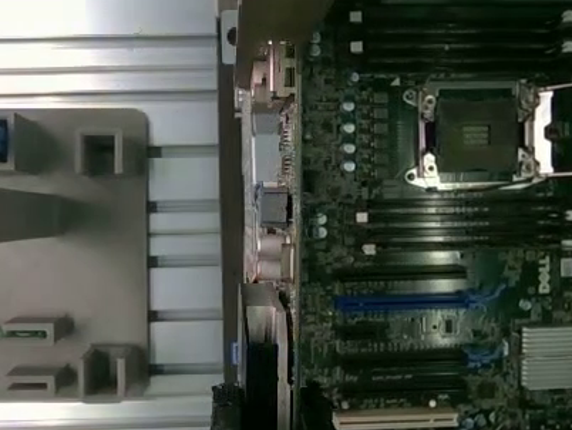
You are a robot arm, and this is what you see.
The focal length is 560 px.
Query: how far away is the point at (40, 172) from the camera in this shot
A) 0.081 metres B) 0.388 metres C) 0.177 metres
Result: B) 0.388 metres
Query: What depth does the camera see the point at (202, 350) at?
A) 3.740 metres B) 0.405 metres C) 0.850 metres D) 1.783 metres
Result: B) 0.405 metres
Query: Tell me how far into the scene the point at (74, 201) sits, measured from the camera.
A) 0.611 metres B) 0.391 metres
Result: B) 0.391 metres
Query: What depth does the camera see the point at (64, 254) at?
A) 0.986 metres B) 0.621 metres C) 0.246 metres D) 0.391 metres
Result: D) 0.391 metres
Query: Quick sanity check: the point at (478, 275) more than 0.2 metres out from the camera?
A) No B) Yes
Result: B) Yes
